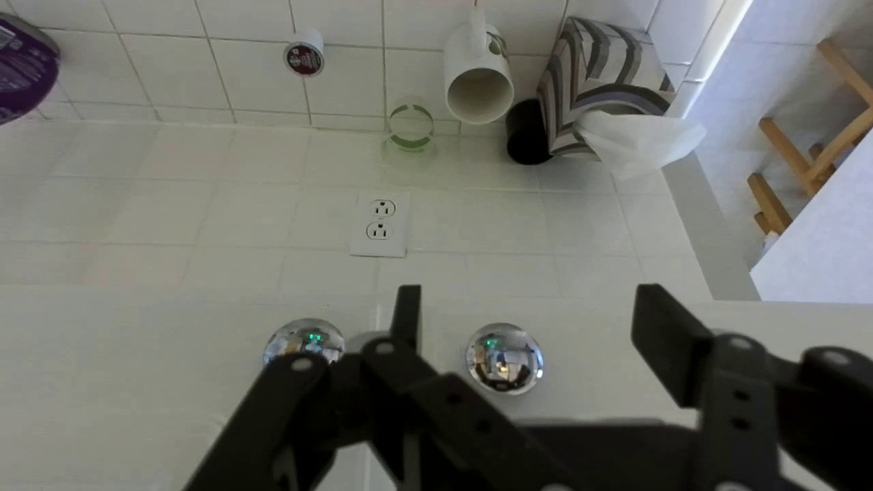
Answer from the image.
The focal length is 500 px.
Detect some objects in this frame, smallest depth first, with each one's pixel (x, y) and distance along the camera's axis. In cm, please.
round chrome knob: [504, 358], 19.9 cm
patterned tissue box: [592, 65], 55.5 cm
purple container: [29, 59], 60.1 cm
coffee pod: [304, 56], 60.2 cm
white mug: [479, 87], 61.2 cm
white electrical outlet: [380, 222], 65.1 cm
black cup: [527, 143], 69.8 cm
wooden chair: [811, 174], 173.8 cm

